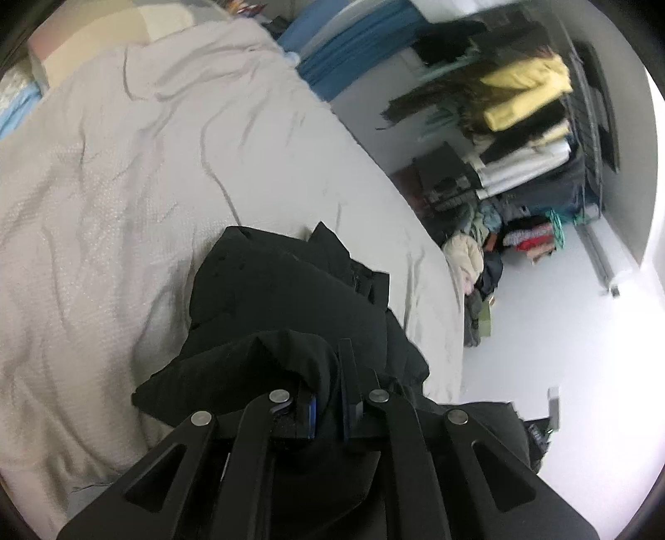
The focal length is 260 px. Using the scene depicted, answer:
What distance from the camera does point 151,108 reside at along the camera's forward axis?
277mm

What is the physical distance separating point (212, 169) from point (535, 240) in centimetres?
216.9

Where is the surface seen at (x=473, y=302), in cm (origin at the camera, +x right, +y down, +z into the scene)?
(114.4, 17.7, 177.8)

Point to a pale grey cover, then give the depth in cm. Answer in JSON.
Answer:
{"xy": [145, 166], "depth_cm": 27.0}

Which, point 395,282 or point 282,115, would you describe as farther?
point 395,282

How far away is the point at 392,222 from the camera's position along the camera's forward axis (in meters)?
0.86

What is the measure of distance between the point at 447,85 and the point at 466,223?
1246 mm

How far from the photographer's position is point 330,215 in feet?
1.95

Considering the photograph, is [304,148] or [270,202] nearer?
[270,202]

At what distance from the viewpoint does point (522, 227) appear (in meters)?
1.61

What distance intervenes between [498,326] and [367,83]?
234.2 cm

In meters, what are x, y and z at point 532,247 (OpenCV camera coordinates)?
(1.629, -0.256, 1.550)

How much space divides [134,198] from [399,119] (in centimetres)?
145.5

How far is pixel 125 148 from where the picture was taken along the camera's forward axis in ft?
0.74

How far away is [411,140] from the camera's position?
2.07 meters

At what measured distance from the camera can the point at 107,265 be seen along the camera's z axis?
205 mm

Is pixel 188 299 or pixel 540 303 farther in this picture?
pixel 540 303

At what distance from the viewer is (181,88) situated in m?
0.33

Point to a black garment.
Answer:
(291,291)
